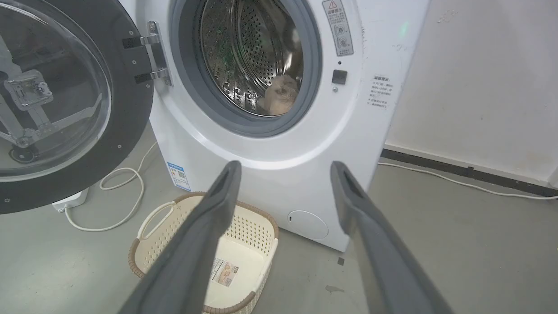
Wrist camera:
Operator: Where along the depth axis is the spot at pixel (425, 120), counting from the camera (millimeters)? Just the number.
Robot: 831
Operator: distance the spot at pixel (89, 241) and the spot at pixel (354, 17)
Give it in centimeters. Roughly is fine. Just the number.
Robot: 89
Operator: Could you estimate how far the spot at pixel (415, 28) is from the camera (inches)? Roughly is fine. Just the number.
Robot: 11
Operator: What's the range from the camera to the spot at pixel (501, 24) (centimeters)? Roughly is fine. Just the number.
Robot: 60
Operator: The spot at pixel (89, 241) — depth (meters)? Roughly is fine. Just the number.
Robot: 0.65
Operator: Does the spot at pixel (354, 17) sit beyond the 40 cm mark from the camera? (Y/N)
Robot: N.
